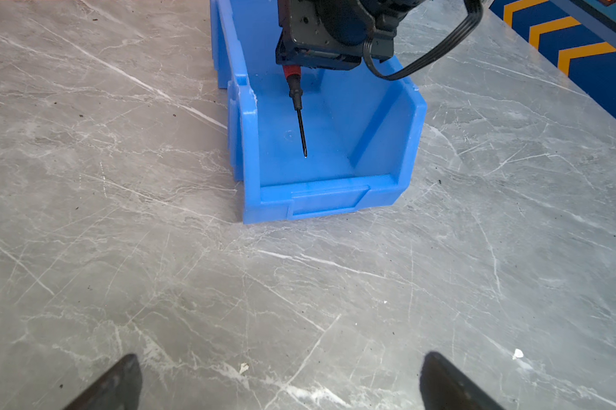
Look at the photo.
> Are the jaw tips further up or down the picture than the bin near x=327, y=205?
down
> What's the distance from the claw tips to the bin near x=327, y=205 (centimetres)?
18.1
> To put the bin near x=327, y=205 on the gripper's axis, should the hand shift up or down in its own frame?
down
